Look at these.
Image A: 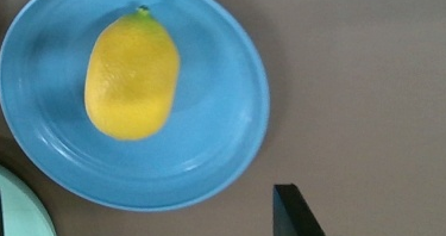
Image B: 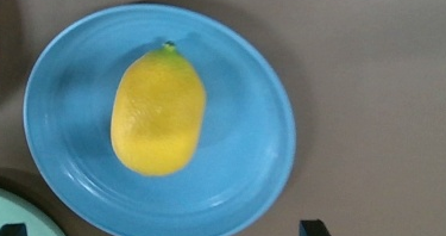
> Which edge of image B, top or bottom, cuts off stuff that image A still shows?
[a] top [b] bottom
b
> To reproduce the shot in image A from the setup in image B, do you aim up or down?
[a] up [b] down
b
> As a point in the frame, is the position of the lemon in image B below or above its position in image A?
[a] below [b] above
a
